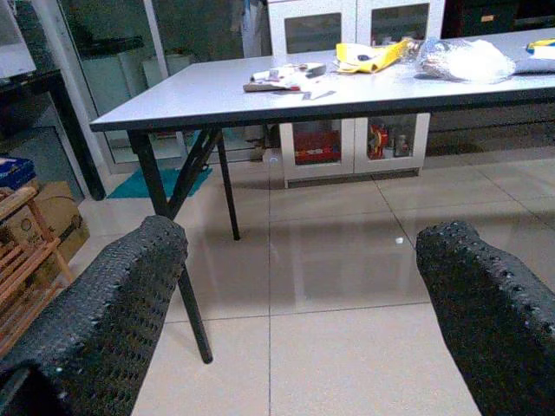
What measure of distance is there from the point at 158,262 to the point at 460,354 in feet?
0.245

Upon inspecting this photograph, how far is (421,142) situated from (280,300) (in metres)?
1.054

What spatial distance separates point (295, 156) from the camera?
1712 mm

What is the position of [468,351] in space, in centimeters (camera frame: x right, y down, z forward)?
(4.3, 3.4, 7.8)

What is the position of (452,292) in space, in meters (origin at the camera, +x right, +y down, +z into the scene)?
(0.042, 0.022, 0.083)

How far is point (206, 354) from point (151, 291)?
3.225ft

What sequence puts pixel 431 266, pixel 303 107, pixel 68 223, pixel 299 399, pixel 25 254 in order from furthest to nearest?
pixel 68 223, pixel 25 254, pixel 299 399, pixel 303 107, pixel 431 266

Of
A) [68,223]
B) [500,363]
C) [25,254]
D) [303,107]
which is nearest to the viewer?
[500,363]

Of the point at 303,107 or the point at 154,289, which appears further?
the point at 303,107

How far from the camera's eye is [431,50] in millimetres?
658

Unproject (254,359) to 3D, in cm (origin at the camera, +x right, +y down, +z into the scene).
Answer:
(-6.1, 44.3, 97.6)

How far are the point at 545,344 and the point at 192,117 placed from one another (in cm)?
60.5

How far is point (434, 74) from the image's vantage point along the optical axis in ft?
2.165

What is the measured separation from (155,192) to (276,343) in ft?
1.873

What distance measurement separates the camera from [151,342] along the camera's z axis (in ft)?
0.253

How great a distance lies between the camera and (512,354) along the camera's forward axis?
0.065m

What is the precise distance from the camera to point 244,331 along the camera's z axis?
3.463ft

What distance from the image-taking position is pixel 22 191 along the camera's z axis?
3.298 ft

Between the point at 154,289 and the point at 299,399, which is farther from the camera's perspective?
the point at 299,399

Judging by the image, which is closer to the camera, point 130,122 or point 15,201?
point 130,122

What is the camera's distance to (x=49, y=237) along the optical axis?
1084 millimetres

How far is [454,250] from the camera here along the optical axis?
0.267 feet
